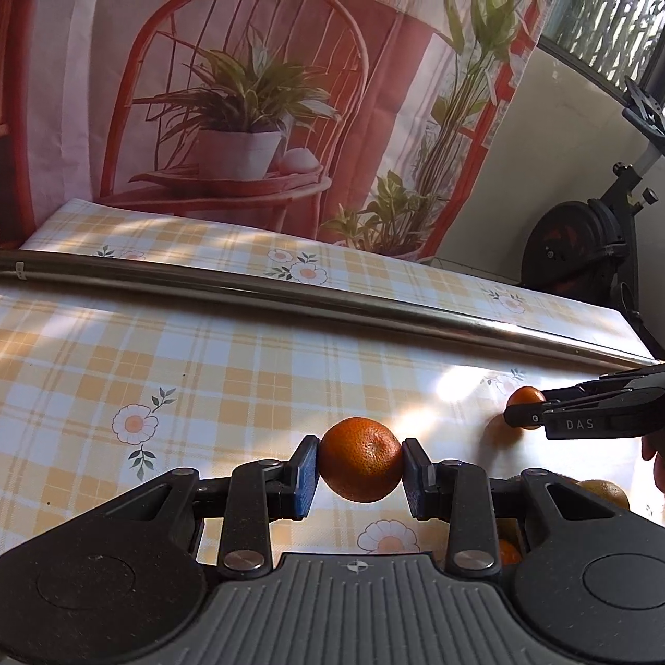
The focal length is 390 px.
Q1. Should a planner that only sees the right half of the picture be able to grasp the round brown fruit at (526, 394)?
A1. Yes

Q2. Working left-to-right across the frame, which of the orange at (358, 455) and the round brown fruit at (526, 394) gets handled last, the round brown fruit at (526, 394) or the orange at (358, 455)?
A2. The round brown fruit

